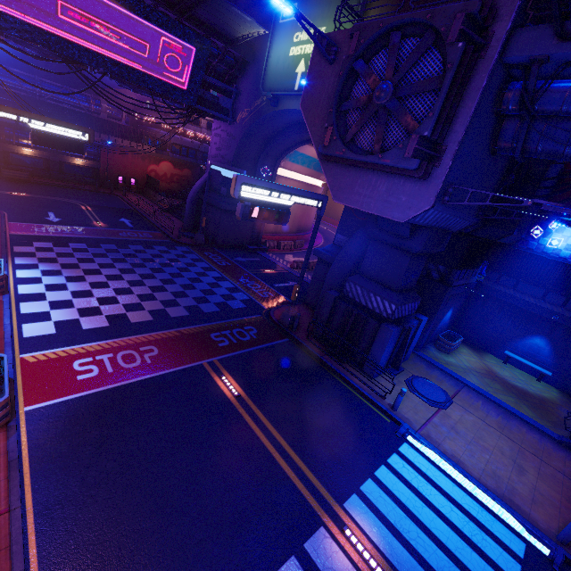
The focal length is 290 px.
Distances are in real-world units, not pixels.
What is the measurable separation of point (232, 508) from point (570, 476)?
12.8 m

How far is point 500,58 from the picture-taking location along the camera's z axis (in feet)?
26.2

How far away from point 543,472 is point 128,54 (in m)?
30.1

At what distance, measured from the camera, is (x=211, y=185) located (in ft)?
93.1

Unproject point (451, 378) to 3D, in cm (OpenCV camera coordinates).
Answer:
(896, 502, 1537)

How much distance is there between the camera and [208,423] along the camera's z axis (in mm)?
9156

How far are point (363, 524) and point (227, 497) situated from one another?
3.65m

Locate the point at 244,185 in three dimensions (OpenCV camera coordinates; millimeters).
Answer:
(-1522, -3763, 10703)

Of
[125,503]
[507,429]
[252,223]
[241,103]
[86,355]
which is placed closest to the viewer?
[125,503]

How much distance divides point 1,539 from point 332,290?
13.5 m

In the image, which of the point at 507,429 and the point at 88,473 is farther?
the point at 507,429

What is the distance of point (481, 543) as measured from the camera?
25.8ft

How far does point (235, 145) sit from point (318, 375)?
69.4ft

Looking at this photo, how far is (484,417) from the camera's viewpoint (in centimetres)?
1292

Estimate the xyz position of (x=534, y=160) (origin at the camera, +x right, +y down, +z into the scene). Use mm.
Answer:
(15299, -7690, 17516)

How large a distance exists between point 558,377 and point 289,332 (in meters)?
16.6

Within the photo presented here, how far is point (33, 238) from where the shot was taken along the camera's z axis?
18.6 metres

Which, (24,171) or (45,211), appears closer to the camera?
(45,211)

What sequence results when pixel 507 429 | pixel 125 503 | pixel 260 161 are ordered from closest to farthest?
pixel 125 503 → pixel 507 429 → pixel 260 161

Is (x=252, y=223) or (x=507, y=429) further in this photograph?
(x=252, y=223)

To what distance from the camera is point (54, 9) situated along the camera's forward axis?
15.3 metres

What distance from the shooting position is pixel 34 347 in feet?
33.5

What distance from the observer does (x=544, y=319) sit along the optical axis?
17484 millimetres
